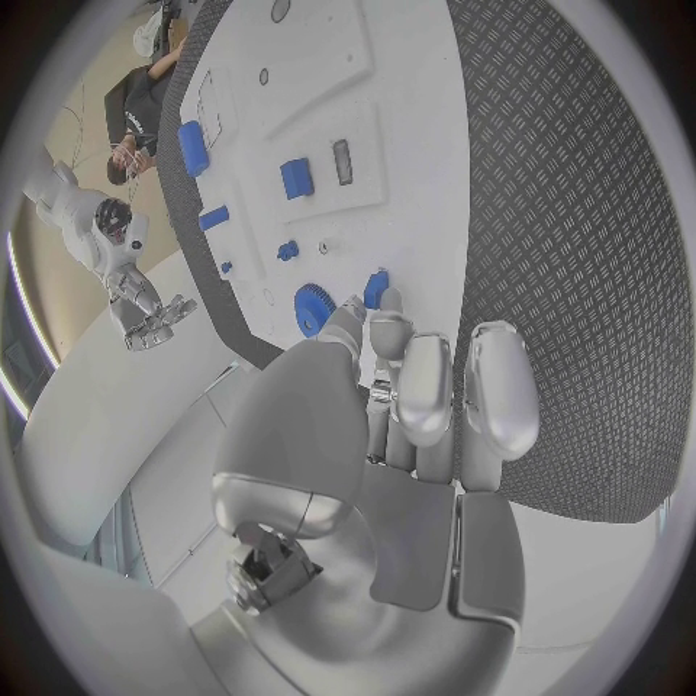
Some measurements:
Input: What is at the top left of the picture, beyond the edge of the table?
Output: A person in dark clothing
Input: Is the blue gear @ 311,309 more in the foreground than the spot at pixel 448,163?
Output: nope
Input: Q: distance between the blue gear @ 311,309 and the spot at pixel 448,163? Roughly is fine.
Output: 158 mm
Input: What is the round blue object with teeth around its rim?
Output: A gear
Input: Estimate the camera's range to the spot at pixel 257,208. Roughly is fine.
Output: 181 mm
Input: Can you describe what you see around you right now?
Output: A silver robotic hand is reaching over a white board that holds several blue parts, with its fingertips close to one of them. The board sits on a dark textured surface. Another robot hand and a person in dark clothing are visible on the left.
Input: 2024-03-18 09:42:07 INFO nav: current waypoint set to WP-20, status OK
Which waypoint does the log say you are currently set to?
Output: WP-20
